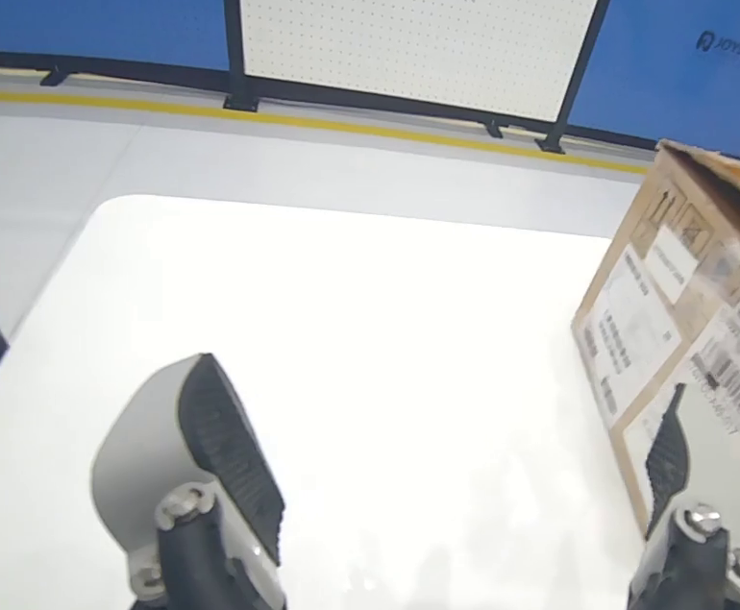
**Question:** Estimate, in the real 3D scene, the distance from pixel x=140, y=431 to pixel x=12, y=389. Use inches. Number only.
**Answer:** 10.8

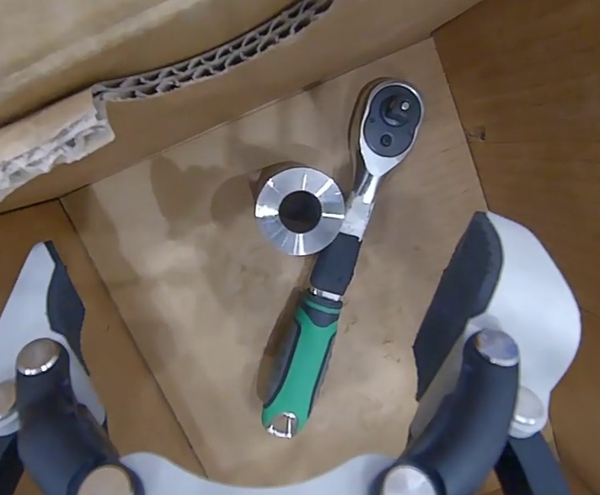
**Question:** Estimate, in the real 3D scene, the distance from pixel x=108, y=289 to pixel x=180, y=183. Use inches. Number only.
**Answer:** 2.9

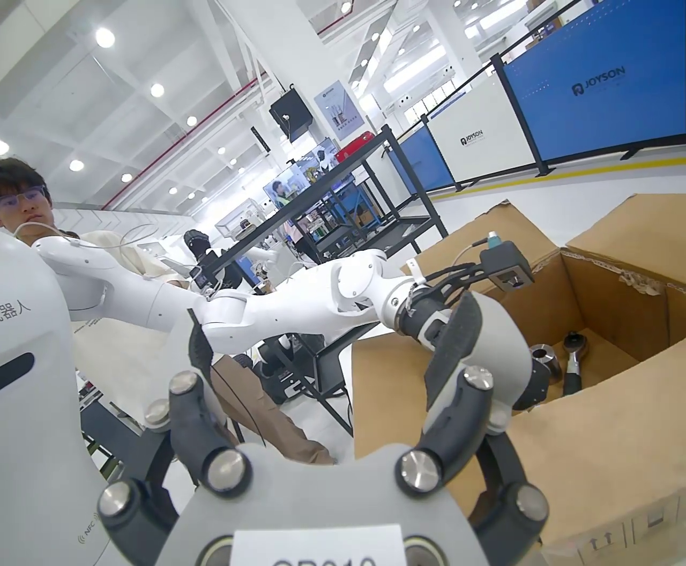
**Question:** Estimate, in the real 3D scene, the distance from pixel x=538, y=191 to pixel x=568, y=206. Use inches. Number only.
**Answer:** 19.7

